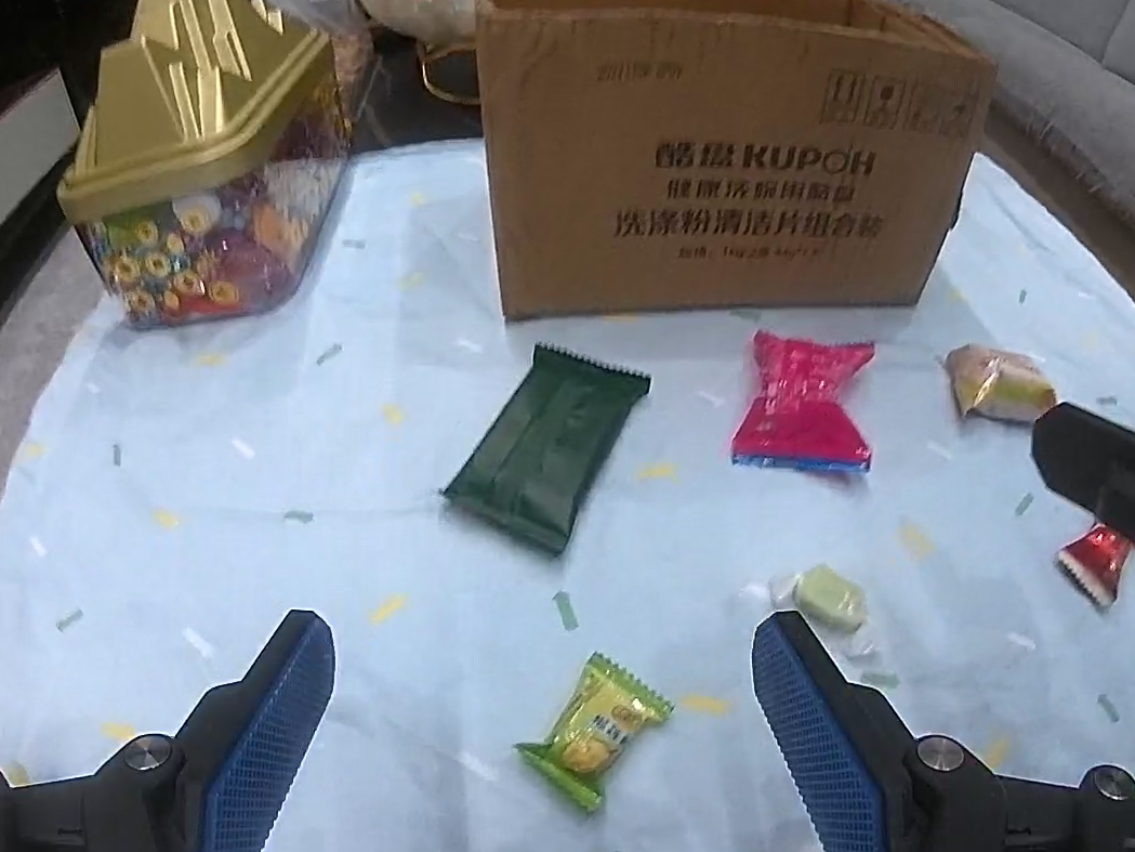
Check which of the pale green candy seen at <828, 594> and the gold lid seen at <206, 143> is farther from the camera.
My answer is the gold lid.

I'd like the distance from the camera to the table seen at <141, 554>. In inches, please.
Maybe 9.3 inches.

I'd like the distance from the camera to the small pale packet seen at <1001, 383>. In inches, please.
It's 10.0 inches away.

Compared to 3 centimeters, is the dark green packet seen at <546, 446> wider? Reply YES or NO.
YES

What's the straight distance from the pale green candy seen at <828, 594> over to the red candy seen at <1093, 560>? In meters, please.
~0.133 meters

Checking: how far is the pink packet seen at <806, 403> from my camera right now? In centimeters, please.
Close to 24.8 centimeters.

